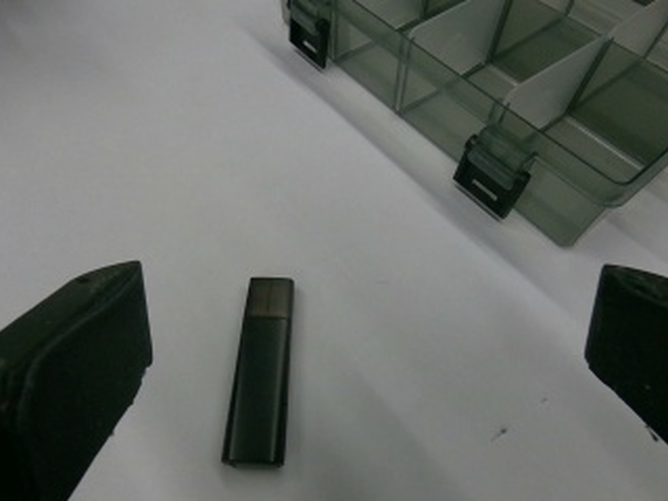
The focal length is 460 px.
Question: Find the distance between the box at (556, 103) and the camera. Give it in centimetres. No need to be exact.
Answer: Its depth is about 19 cm.

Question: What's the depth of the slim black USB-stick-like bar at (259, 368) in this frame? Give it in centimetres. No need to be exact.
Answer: Roughly 14 cm from the viewpoint.

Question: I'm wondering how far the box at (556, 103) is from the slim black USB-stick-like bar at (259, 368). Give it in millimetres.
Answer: I get 164 mm.

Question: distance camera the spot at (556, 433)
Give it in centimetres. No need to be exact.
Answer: 14 cm from the camera.

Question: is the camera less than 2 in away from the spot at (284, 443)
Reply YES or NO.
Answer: NO

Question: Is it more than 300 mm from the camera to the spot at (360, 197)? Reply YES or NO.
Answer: NO

